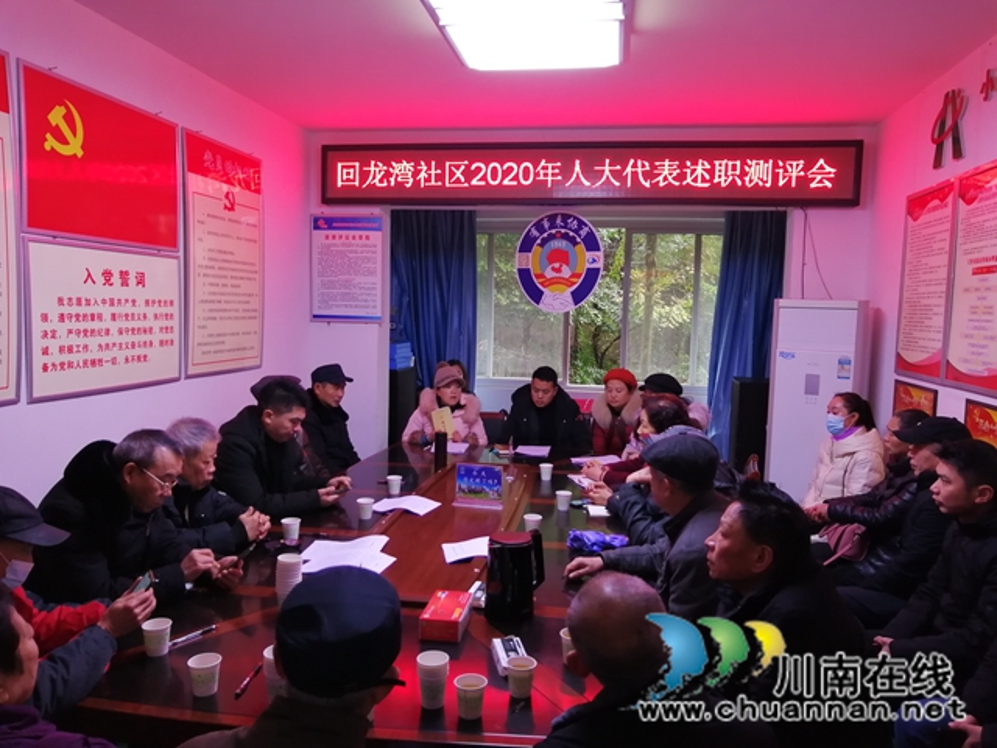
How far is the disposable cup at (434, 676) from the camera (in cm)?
175.0
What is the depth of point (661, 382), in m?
4.603
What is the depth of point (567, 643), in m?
1.939
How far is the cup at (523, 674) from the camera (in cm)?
177.6
